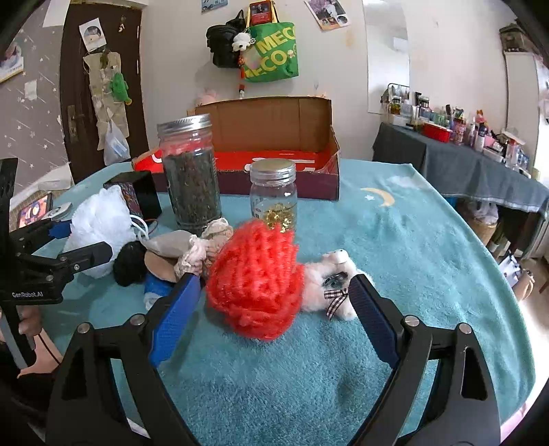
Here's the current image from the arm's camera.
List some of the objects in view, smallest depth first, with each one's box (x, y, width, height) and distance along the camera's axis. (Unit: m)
red mesh sponge: [206, 219, 98, 122]; 0.104 m
white plush toy: [301, 249, 72, 71]; 0.139 m
black pom-pom: [113, 241, 34, 46]; 0.156 m
tall glass jar: [157, 114, 65, 122]; 0.179 m
small glass jar: [250, 159, 47, 73]; 0.180 m
black box: [104, 171, 58, 50]; 0.223 m
open cardboard box: [132, 97, 207, 103]; 0.479 m
red plastic container: [422, 123, 30, 20]; 0.747 m
white plush toy: [232, 32, 23, 20]; 0.862 m
green tote bag: [242, 2, 57, 80]; 0.916 m

